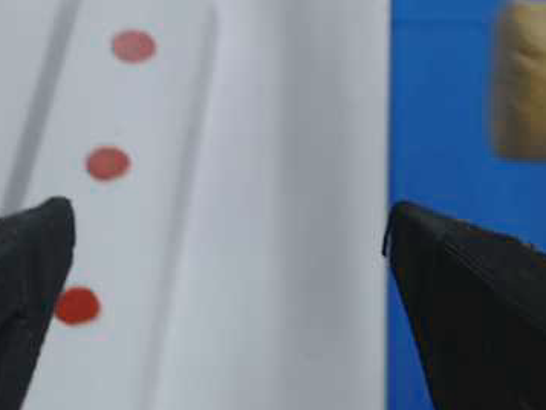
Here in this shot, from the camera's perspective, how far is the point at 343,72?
41.7 cm

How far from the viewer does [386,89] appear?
0.413m

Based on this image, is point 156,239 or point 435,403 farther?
point 156,239

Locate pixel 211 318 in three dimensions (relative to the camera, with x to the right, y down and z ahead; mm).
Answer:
(-22, 41, 350)

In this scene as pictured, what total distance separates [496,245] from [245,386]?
21.4 centimetres

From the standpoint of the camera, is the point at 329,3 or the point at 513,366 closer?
the point at 513,366

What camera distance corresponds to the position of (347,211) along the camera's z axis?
37.8 cm

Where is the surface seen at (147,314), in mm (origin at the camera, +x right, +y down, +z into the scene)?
(-43, 37, 331)

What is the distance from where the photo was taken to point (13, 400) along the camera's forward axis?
13.8cm

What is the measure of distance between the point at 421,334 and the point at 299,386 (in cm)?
19.3

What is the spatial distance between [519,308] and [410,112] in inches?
12.10

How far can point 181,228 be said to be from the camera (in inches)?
14.51

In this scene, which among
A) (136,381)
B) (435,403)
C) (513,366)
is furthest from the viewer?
(136,381)

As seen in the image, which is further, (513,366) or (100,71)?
(100,71)

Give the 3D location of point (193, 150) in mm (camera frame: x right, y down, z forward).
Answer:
(-32, -22, 388)

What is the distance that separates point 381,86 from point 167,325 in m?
0.142

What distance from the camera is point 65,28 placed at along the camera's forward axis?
16.60 inches

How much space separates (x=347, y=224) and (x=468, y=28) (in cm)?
12.2

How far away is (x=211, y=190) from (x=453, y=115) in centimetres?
10.9

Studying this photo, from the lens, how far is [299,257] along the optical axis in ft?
1.201

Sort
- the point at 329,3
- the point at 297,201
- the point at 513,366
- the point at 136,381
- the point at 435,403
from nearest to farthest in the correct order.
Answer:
the point at 513,366, the point at 435,403, the point at 136,381, the point at 297,201, the point at 329,3

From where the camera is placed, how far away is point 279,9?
1.426 ft

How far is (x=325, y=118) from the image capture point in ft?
1.320
